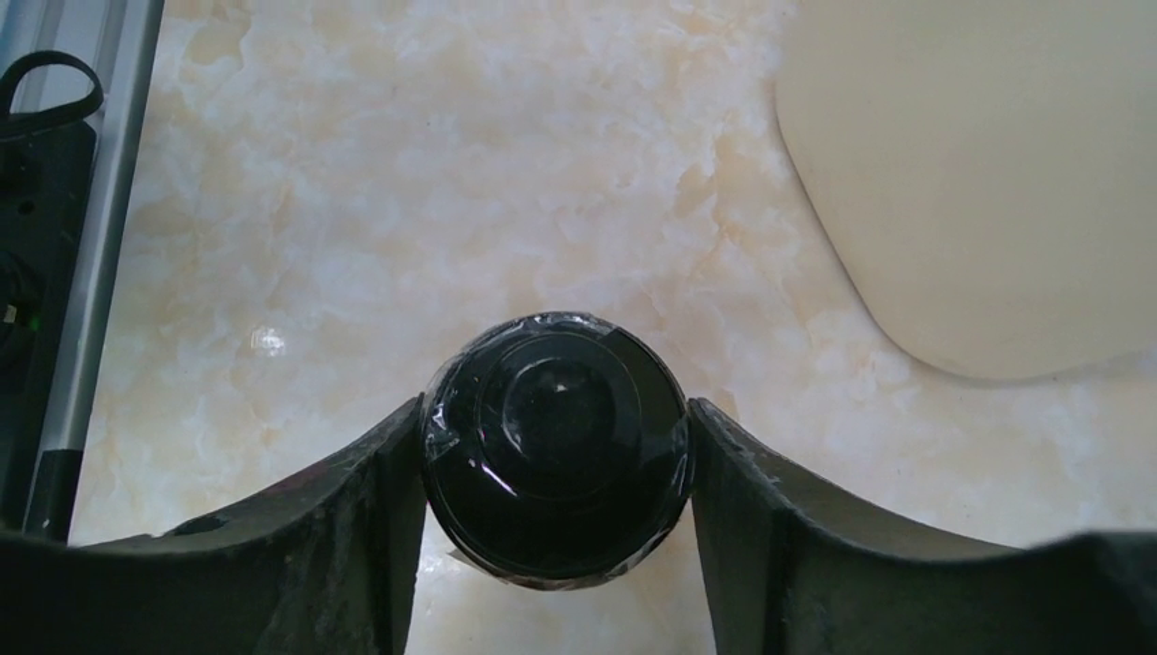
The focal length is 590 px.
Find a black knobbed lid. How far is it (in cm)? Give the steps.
Location: (555, 440)
Opposite edges: (535, 316), (577, 587)
Size in the image = √((577 − 535)² + (587 − 316)²) = 274 px
Physical size ≈ 5.5 cm
Depth = focal length × physical size ÷ size in the image = 590 × 5.5 ÷ 274 = 11.8 cm
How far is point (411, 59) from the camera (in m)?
0.287
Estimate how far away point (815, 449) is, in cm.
23.0
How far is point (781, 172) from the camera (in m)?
0.271
